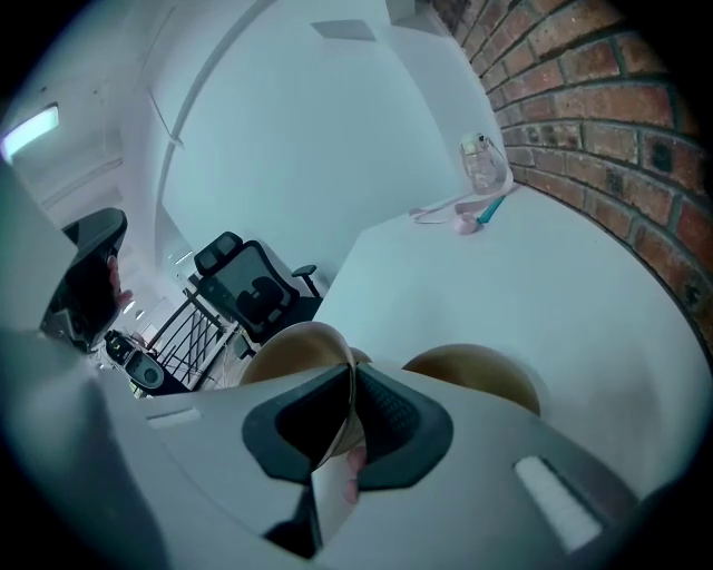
Input: The point at (324, 217) vs the point at (466, 232): is the first one farther from the camera?
A: Yes
B: No
Output: A
Input: Find the depth of the point at (260, 298).
A: 70 centimeters
B: 107 centimeters
C: 165 centimeters
D: 253 centimeters
Output: B
Input: Find the distance between the point at (456, 316) and the camera.
A: 20 centimeters
B: 13 centimeters
C: 6 centimeters
D: 9 centimeters
Output: A
Input: Give me the range from the camera to the point at (272, 163).
A: 73 centimeters
B: 137 centimeters
C: 39 centimeters
D: 255 centimeters
Output: A
